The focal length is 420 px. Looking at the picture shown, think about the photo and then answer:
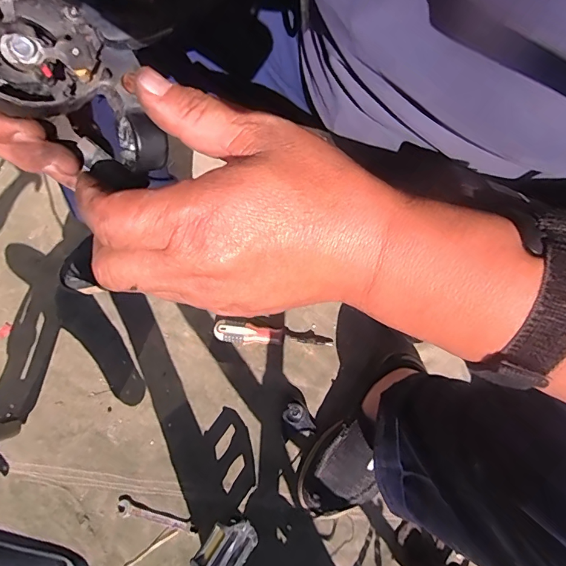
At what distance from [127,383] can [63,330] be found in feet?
0.489

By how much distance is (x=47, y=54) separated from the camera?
16.8 centimetres

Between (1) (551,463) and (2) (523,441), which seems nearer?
(1) (551,463)

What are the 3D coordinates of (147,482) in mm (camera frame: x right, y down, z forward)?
(-195, 289, 603)

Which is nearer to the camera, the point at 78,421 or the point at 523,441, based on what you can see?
the point at 523,441

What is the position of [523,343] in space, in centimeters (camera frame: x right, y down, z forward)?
(9.7, 2.5, 16.8)

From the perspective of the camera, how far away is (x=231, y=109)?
180mm

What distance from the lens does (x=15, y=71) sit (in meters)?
0.163

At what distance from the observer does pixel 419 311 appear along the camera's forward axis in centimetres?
18.0

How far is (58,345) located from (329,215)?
0.665 metres

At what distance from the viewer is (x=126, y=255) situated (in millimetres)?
182

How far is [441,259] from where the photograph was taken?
0.168 meters

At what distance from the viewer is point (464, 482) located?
0.296 meters

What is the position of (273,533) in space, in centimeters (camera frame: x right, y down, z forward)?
(-1.4, 34.6, 57.6)

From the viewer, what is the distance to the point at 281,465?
0.612m

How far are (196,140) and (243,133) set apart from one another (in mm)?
23

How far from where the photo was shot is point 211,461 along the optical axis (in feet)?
2.025

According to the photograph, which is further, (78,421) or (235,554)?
(78,421)

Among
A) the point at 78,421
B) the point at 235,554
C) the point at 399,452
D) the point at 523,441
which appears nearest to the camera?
the point at 523,441

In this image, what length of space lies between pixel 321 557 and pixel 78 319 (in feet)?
1.723

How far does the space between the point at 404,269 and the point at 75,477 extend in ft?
2.075

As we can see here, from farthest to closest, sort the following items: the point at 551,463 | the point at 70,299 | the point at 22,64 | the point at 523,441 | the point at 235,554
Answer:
1. the point at 70,299
2. the point at 235,554
3. the point at 523,441
4. the point at 551,463
5. the point at 22,64

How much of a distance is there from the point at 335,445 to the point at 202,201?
19.34 inches
